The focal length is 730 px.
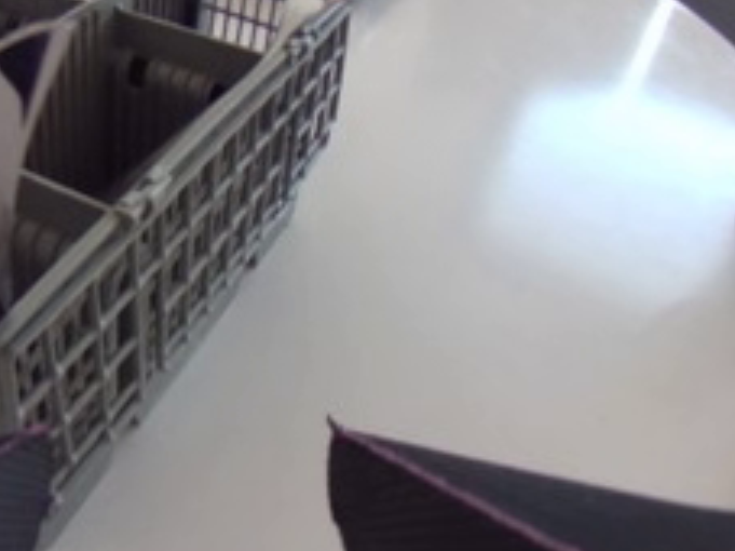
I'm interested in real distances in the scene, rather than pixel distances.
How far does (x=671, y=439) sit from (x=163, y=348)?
0.781ft

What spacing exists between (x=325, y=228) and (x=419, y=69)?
0.655ft

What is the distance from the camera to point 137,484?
242mm

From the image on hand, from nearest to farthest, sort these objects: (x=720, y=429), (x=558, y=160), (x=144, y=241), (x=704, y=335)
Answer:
(x=144, y=241) < (x=720, y=429) < (x=704, y=335) < (x=558, y=160)

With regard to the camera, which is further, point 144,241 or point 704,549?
point 144,241

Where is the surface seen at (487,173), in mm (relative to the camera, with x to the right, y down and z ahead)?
(73, -59, 433)

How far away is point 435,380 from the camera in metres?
0.31

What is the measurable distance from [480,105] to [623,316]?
0.19 metres

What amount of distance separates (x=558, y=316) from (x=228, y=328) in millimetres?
164

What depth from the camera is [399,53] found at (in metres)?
0.52

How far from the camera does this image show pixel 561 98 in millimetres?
531

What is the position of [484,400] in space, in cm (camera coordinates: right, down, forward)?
(5.1, 5.3, 31.0)

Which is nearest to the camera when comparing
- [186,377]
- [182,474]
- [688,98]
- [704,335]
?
[182,474]

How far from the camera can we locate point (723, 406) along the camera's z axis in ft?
1.13

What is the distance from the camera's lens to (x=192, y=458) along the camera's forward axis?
25.6 cm

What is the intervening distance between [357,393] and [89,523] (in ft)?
0.39

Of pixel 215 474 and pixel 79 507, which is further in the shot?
pixel 215 474

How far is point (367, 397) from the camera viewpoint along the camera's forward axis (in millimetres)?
296

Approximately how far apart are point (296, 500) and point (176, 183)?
13.1 centimetres

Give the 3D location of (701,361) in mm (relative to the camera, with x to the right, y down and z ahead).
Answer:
(181, 45, 363)

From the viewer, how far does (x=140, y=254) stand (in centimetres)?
18.2

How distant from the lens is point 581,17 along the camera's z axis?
67.5 cm

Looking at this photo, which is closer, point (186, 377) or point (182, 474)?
point (182, 474)
